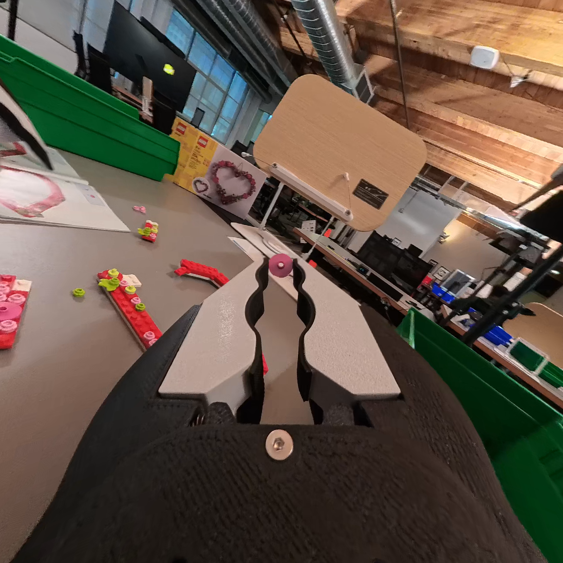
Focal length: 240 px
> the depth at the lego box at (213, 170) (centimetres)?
61
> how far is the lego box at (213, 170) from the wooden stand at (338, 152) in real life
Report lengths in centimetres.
31
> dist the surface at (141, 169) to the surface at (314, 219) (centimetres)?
430
